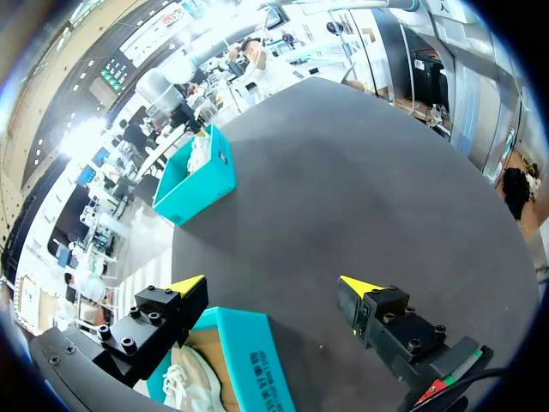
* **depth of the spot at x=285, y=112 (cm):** 75.2
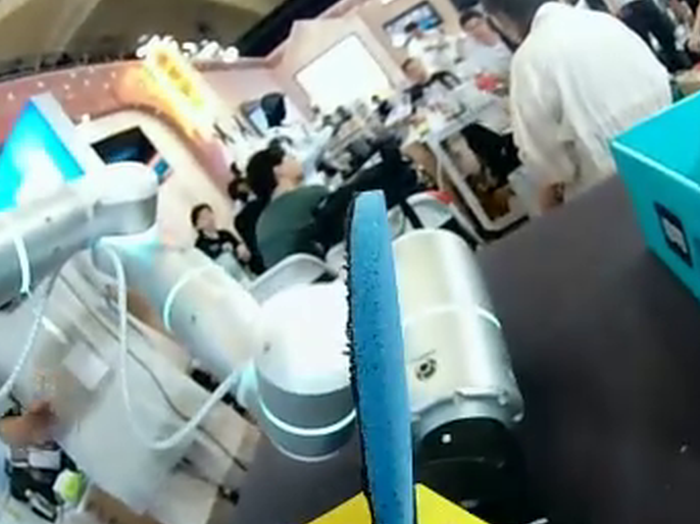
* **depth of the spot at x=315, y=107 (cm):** 654.9
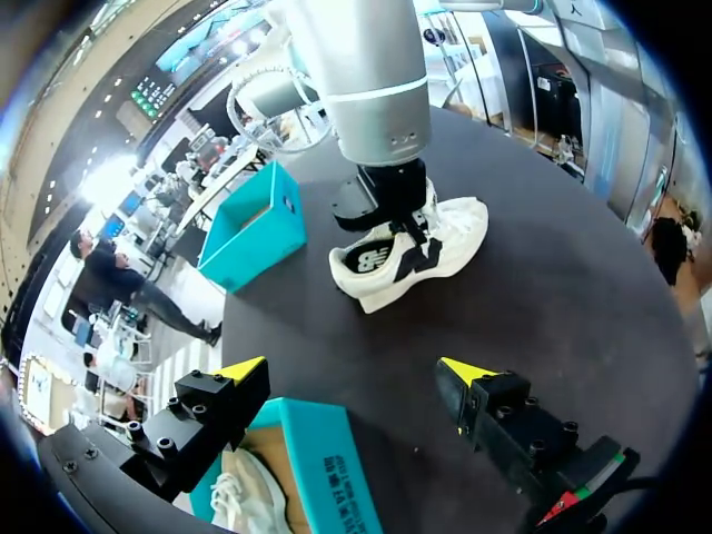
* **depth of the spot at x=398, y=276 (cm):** 35.1
